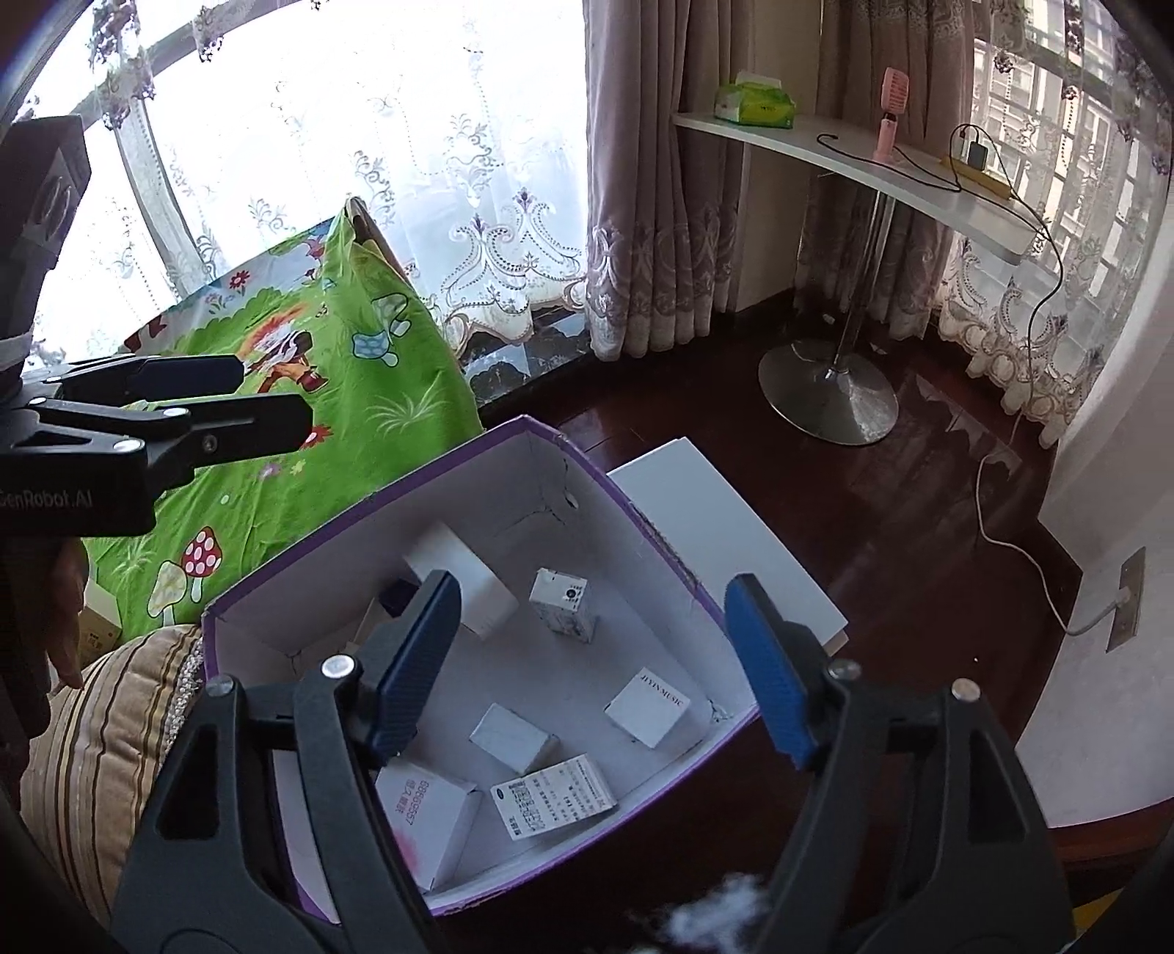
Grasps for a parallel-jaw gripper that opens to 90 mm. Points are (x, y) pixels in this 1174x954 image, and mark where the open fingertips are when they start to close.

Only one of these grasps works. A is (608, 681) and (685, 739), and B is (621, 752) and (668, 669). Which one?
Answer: A

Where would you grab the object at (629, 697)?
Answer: [[611, 684], [680, 738]]

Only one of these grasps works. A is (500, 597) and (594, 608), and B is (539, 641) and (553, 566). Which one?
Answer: B

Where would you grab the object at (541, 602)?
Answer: [[523, 590], [608, 626]]

